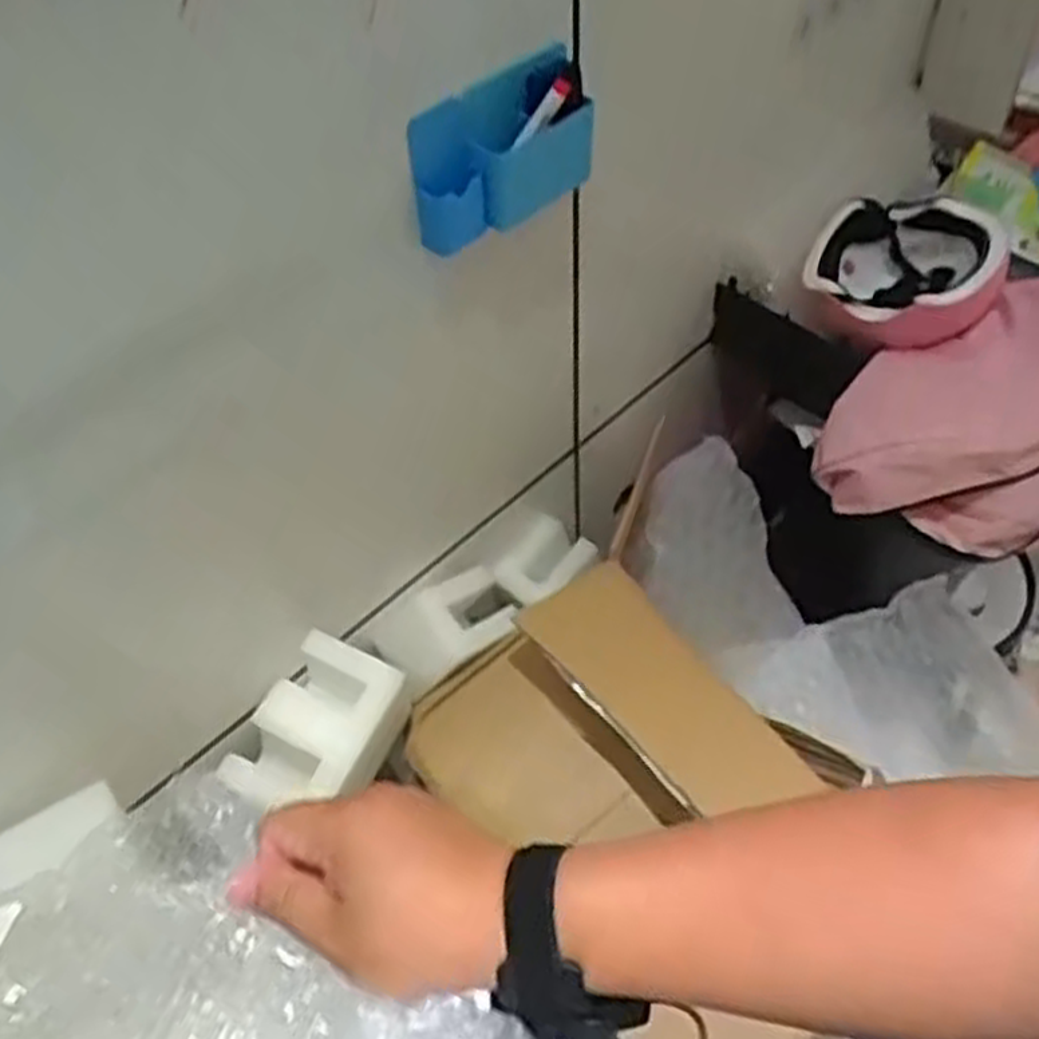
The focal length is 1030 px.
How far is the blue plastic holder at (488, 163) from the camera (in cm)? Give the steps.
Edges: (414, 198), (593, 106)
True span ≈ 17.8 cm
Span in the image = √((593 - 414)² + (198 - 106)²) = 201 px
Distance = focal length × true span / span in the image = 1030 × 17.8 / 201 = 91.2 cm
